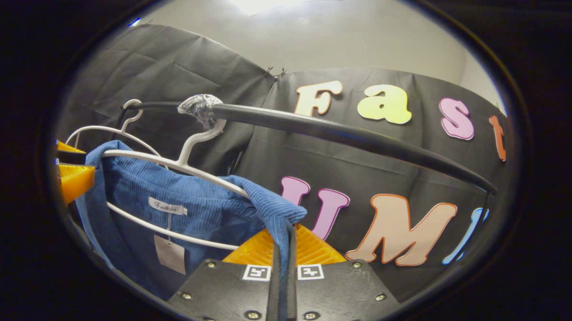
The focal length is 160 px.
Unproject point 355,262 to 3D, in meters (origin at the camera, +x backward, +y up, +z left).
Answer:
(-0.060, -0.066, -0.040)

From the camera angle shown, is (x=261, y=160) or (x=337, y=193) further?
(x=261, y=160)

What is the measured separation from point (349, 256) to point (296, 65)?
4.705ft

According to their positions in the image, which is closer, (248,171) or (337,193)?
(337,193)

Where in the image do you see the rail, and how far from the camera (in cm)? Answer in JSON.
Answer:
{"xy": [337, 133], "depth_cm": 9.5}

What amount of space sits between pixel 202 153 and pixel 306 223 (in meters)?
0.600

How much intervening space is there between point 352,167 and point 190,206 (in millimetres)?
479

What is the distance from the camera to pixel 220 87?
2.263 feet

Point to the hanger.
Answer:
(180, 164)

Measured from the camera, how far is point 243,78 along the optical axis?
0.785 m

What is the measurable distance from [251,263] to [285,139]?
63.6 cm

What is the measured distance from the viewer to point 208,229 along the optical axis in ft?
0.453

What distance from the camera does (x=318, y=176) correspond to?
534mm

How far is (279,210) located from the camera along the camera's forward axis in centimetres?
12.6

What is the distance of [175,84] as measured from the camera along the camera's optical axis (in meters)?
0.512

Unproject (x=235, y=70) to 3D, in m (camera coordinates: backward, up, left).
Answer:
(-0.735, 0.632, 0.313)

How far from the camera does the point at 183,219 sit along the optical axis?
5.08 inches

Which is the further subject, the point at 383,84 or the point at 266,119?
the point at 383,84

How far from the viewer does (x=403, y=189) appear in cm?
35.7
